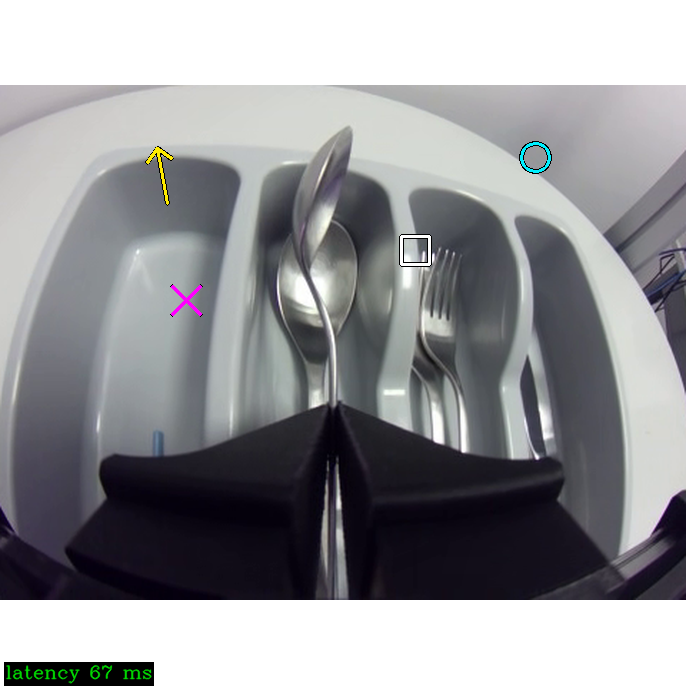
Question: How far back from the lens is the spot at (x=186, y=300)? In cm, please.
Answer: Estimated at 15.1 cm.

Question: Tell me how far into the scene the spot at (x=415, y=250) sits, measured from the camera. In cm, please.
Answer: Roughly 12.6 cm from the viewpoint.

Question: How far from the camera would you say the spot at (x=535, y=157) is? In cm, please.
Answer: Somewhere near 42.9 cm.

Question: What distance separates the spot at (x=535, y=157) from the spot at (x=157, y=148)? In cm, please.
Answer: The distance is about 57.9 cm.

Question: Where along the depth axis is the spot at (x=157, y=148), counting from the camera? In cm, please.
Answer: Somewhere near 11.4 cm.

